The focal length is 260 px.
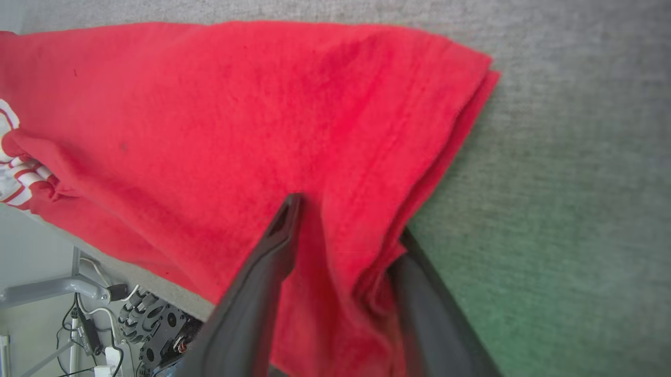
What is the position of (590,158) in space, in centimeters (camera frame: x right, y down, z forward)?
(6.5, -0.7, 6.2)

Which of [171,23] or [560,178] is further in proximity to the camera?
[171,23]

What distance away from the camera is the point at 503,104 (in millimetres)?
70

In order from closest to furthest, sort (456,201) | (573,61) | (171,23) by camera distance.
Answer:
1. (573,61)
2. (456,201)
3. (171,23)

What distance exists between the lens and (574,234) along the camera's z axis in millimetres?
67

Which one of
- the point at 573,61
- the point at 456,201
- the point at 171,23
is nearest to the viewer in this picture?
the point at 573,61

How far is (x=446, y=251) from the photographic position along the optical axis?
8.4 centimetres

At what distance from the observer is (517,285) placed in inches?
2.98

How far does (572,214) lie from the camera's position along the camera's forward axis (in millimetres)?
67

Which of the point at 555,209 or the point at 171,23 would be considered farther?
the point at 171,23

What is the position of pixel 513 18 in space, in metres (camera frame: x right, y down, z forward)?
(0.047, -0.044, 0.064)

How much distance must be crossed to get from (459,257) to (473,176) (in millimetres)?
27

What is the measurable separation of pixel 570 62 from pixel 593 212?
0.128 ft

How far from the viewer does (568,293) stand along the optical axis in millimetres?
70

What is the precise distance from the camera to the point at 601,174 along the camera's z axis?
0.062 m

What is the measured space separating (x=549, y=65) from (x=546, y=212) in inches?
1.54

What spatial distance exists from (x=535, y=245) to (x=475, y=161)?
0.030m

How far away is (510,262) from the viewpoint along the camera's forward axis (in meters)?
0.076

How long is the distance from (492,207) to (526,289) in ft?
0.088

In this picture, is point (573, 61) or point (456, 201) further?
point (456, 201)

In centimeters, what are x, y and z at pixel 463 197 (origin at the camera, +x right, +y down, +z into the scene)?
(4.1, 0.4, 8.0)

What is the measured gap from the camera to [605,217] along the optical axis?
6.3cm
